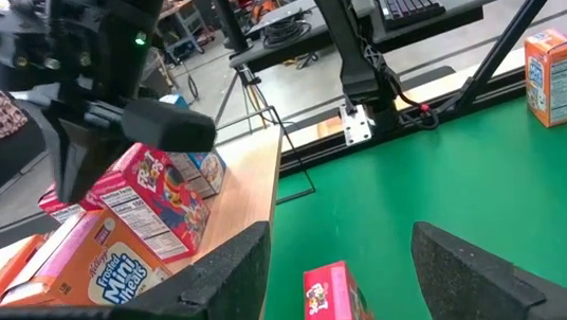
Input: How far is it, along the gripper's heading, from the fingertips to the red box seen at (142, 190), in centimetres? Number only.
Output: 20.4
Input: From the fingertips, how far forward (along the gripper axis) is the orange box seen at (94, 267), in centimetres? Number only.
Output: 10.0
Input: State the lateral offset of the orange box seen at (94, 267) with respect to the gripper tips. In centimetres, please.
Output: left 15.9
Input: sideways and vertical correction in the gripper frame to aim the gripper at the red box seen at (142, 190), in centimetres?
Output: left 17.1, then down 6.8
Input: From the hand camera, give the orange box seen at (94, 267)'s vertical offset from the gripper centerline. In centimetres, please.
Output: down 8.3
